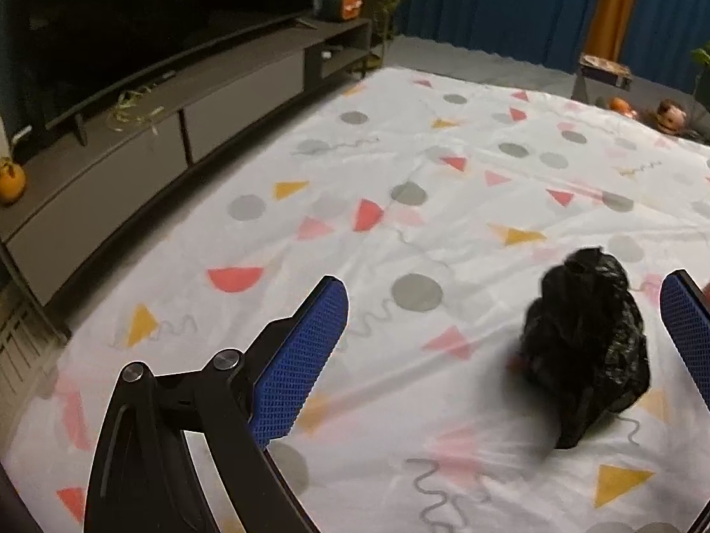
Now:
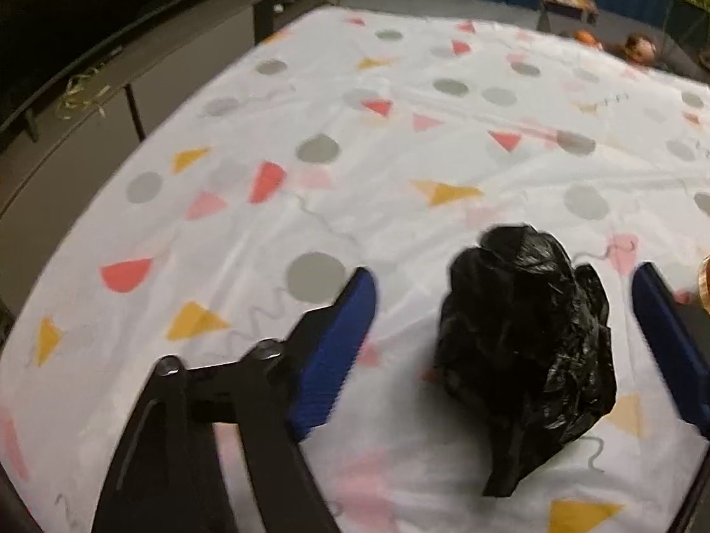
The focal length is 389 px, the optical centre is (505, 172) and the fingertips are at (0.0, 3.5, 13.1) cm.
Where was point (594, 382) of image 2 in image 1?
[635, 369]
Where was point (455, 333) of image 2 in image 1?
[540, 328]
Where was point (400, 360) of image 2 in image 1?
[486, 356]
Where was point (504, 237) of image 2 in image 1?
[585, 254]
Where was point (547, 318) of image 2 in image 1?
[610, 310]
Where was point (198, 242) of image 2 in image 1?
[308, 258]
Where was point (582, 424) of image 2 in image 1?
[626, 400]
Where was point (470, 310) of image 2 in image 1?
[554, 309]
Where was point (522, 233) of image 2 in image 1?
[597, 252]
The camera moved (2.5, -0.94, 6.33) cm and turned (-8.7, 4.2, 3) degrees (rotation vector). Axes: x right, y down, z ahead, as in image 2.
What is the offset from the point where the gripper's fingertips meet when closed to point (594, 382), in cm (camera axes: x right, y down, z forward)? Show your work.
In image 1: (635, 369)
Lens distortion: significant, but it mostly cancels in the depth
Without the rotation = (635, 369) rotated by (8.7, -4.2, -3) degrees = (605, 291)
Disparity in y = 291 − 382 = -91 px
Pixels from centre = 291 − 172 = 119 px
Depth = (focal length × move down − pixels from centre × move ahead) / disparity = (389 × (-0.94) − 119 × 6.33) / (-91) = (-365.66 − 753.27) / (-91) = -1118.93 / (-91) = 12.3 cm
Right of the camera ≈ 3.2 cm
Down from the camera ≈ 7.6 cm
From the fingertips = (right, down, depth) − fingertips = (3.2, 7.6, 12.3) − (0.0, 3.5, 13.1) = (3.2, 4.1, -0.8) cm
Between the fingers? no
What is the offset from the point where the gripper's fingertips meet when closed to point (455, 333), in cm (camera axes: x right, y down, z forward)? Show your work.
In image 1: (540, 328)
Lens distortion: small
Without the rotation = (540, 328) rotated by (8.7, -4.2, -3) degrees = (517, 261)
Disparity in y = 261 − 333 = -72 px
Pixels from centre = 261 − 172 = 89 px
Depth = (focal length × move down − pixels from centre × move ahead) / disparity = (389 × (-0.94) − 89 × 6.33) / (-72) = (-365.66 − 563.37) / (-72) = -929.03 / (-72) = 12.9 cm
Right of the camera ≈ -1.8 cm
Down from the camera ≈ 5.7 cm
From the fingertips = (right, down, depth) − fingertips = (-1.8, 5.7, 12.9) − (0.0, 3.5, 13.1) = (-1.8, 2.2, -0.2) cm
Between the fingers? no
